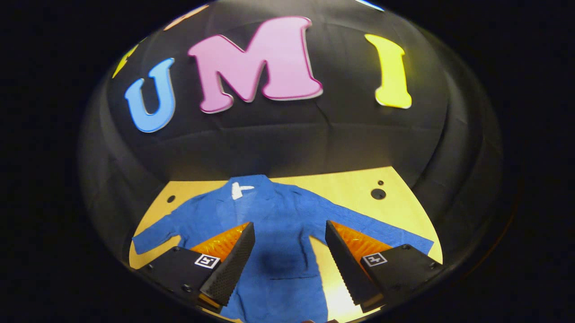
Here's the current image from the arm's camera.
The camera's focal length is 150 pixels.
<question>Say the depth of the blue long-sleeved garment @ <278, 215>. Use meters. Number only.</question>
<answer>0.351</answer>
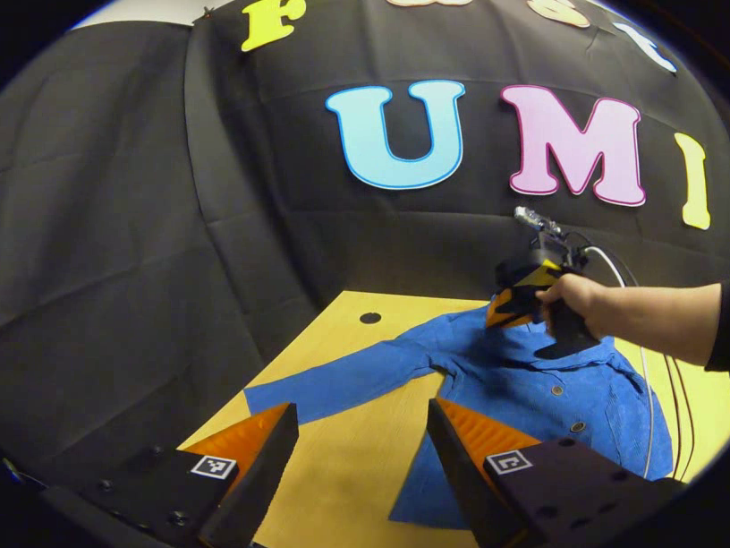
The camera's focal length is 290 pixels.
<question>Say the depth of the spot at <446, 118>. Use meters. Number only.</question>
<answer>0.531</answer>
